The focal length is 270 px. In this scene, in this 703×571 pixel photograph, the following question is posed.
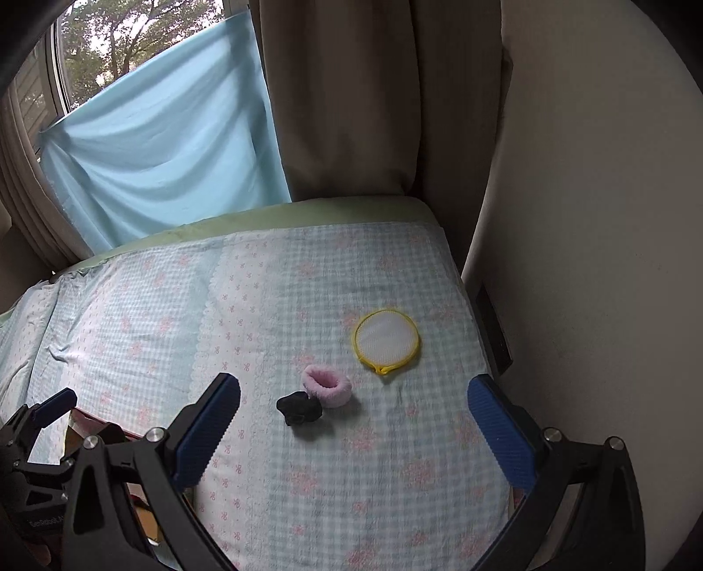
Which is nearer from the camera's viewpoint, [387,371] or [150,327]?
[387,371]

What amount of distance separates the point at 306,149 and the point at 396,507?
0.775 metres

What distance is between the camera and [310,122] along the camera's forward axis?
1.799ft

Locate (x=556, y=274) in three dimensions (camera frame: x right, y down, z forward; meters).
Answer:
(0.384, -0.049, 0.398)

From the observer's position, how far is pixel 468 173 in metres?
0.609

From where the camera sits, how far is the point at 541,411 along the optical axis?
429 millimetres

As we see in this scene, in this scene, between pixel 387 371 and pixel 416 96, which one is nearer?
pixel 387 371

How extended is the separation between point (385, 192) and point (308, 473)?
696mm

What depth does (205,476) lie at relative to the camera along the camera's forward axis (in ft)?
1.091

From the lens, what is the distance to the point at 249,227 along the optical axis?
67.5 cm

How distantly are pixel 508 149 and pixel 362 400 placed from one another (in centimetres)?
62.4

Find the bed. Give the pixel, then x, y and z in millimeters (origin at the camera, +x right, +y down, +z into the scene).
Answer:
(395, 483), at (63, 263, 319)

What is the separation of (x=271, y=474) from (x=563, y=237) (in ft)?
2.072

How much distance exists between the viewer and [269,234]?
0.642m

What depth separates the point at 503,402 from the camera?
0.084 m

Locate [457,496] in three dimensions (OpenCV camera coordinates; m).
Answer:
(0.152, 0.285, 0.291)

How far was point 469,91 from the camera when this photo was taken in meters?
0.435

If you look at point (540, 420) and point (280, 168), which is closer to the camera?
point (540, 420)
